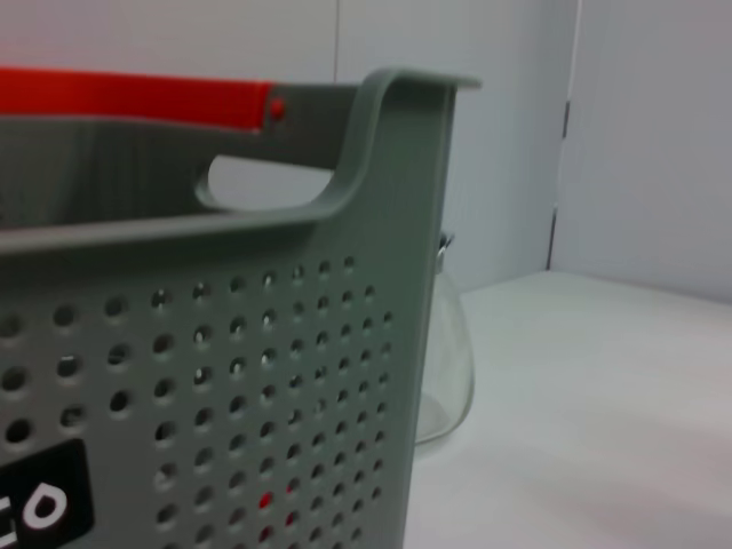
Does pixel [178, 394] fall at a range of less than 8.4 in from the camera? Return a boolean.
true
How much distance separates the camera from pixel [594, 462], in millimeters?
The depth is 389 mm.
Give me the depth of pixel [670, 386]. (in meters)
Its depth is about 0.507 m.
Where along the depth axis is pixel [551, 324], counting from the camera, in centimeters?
Depth: 64.3 cm.
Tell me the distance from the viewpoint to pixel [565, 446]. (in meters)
It's roughly 0.406 m from the lens.
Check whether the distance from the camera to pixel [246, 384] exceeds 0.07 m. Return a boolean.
true
